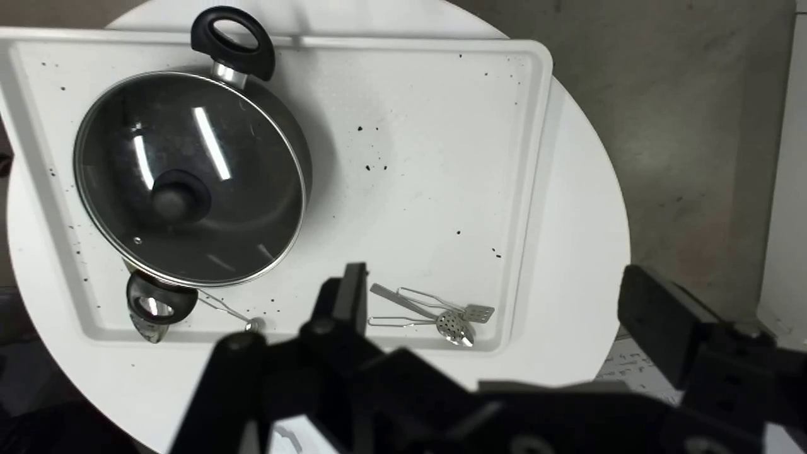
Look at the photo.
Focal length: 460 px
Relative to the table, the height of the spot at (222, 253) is 1.8 in.
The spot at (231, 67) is 3.7 in above the table.
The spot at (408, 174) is 0.0 in above the table.
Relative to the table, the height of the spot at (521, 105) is 0.0 in.
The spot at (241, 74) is 3.5 in above the table.
